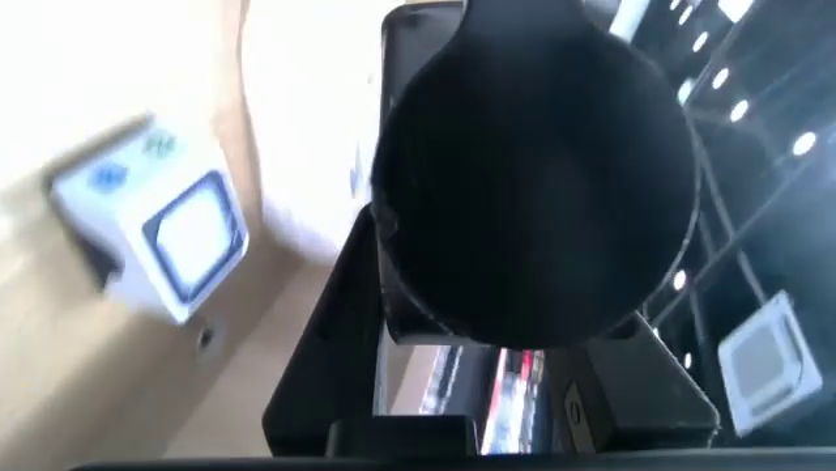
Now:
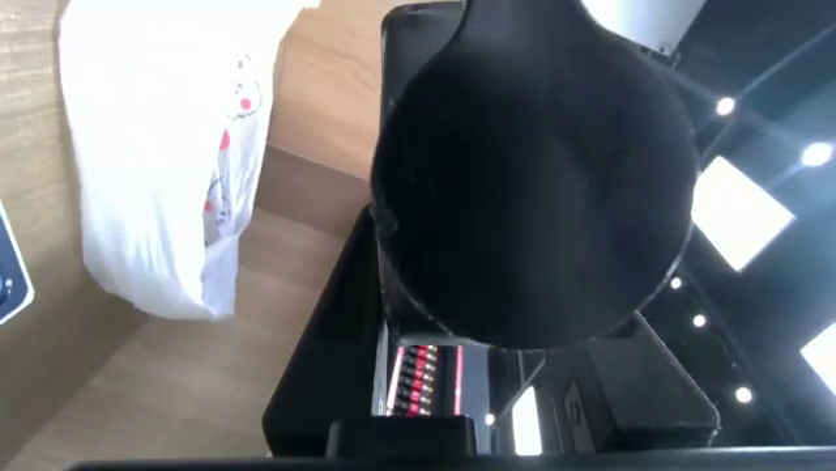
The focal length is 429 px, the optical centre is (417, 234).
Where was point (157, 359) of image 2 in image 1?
[317, 289]
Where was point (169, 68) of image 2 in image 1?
[318, 60]
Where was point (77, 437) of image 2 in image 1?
[273, 343]
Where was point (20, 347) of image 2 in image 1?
[233, 278]
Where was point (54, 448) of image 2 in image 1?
[260, 349]
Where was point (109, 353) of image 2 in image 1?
[284, 285]
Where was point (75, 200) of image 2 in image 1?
[257, 169]
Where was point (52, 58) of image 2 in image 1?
[240, 64]
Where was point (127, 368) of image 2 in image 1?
[297, 296]
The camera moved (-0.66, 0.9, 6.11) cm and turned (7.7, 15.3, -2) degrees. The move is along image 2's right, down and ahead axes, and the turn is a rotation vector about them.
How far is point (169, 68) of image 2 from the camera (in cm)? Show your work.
In image 1: (318, 60)
Lens distortion: small
With the camera's turn undone = (318, 60) rotated by (-7.7, -15.3, 2) degrees = (200, 105)
Parallax in y = 105 − 68 = 37 px
Pixels from centre = 105 − 234 = -129 px
Depth = (focal length × move down − pixels from centre × move ahead) ÷ parallax = (429 × 0.9 − (-129) × 6.11) ÷ 37 = (386.1 − (-788.19)) ÷ 37 = 1174.29 ÷ 37 = 31.7 cm
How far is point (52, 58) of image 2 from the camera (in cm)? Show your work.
In image 1: (240, 64)
Lens distortion: small
With the camera's turn undone = (240, 64) rotated by (-7.7, -15.3, 2) degrees = (105, 98)
Parallax in x = 105 − 52 = 53 px
Pixels from centre = 105 − 417 = -312 px
Depth = (focal length × move right − pixels from centre × move ahead) ÷ parallax = (429 × (-0.66) − (-312) × 6.11) ÷ 53 = (-283.14 − (-1906.32)) ÷ 53 = 1623.18 ÷ 53 = 30.6 cm
